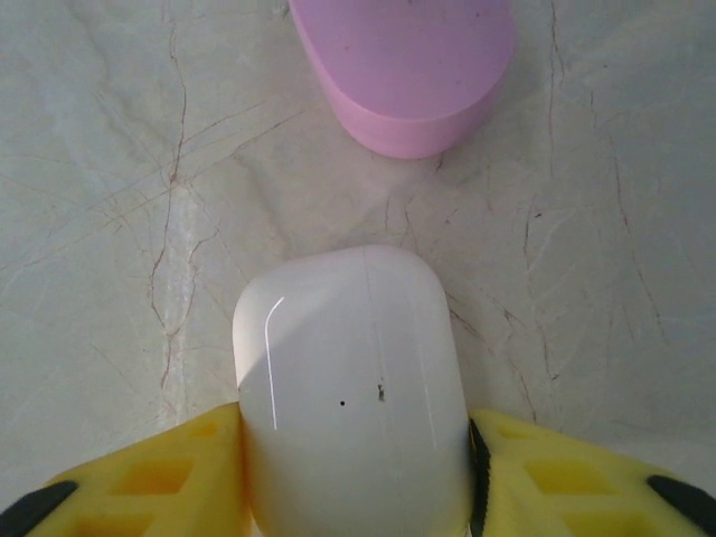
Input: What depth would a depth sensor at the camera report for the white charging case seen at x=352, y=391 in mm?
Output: It's about 79 millimeters away.
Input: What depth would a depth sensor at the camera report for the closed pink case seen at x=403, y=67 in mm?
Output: It's about 86 millimeters away.
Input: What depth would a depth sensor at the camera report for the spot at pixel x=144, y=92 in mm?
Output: It's about 118 millimeters away.
